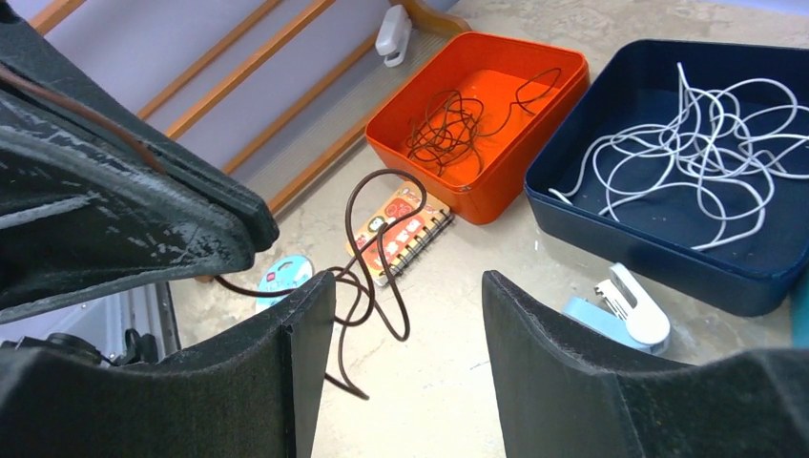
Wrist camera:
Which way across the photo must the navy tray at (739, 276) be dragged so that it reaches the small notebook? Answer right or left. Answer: Left.
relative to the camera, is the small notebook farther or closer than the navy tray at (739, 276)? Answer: Farther.
